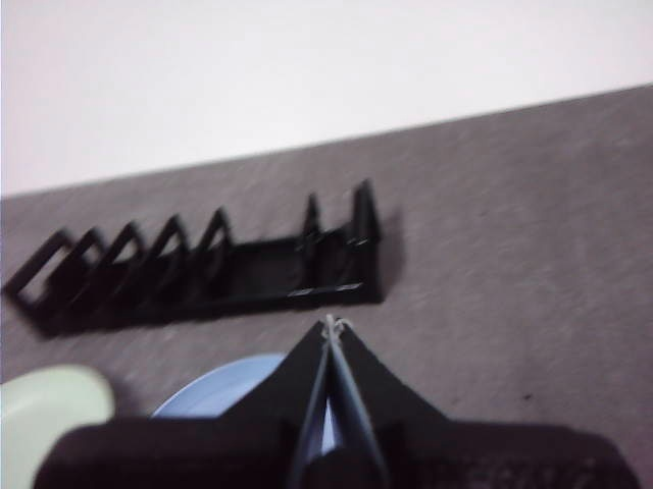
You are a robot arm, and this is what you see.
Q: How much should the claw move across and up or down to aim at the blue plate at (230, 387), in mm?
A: left: 90 / down: 190
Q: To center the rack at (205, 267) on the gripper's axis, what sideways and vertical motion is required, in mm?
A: left: 153 / down: 153
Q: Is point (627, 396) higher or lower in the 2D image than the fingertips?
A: lower
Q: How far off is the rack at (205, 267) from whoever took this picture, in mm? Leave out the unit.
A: 548
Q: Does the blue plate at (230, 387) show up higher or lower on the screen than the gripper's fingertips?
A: lower
